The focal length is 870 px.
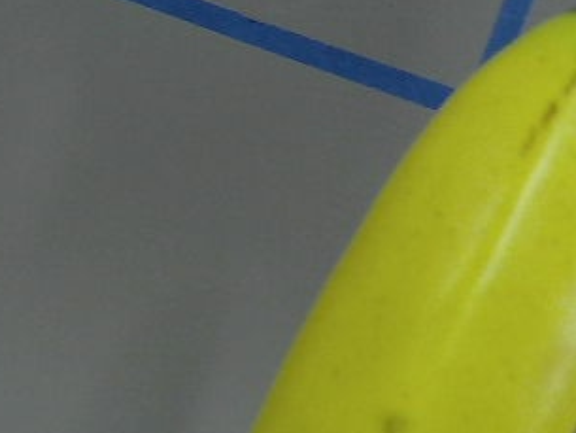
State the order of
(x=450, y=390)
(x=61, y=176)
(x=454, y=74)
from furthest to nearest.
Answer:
(x=61, y=176) → (x=454, y=74) → (x=450, y=390)

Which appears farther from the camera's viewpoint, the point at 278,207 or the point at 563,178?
the point at 278,207

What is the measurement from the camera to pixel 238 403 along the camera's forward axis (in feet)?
1.173

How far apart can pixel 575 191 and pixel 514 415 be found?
0.108ft

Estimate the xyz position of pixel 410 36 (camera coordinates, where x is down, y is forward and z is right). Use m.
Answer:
(-0.069, 0.349, 0.047)

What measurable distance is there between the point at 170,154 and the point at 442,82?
0.367 feet

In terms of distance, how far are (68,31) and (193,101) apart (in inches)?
2.45

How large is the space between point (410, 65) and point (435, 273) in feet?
0.775

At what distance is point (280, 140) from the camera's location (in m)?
0.356

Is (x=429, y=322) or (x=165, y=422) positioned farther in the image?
(x=165, y=422)

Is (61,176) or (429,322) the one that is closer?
(429,322)

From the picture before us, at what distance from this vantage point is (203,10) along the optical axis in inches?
14.21

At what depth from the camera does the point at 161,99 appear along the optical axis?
1.193 feet

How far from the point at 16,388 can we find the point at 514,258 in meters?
0.298

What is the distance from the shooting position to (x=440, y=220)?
0.128m

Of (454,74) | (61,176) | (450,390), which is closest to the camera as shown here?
(450,390)

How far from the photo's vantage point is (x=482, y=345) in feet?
0.400

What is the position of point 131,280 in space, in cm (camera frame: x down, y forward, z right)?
(2.7, 36.5, -6.6)

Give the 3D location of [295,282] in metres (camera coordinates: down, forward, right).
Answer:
(0.027, 0.355, 0.003)

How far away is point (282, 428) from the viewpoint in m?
0.128

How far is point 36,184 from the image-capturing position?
0.371m

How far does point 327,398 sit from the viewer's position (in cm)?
12.4
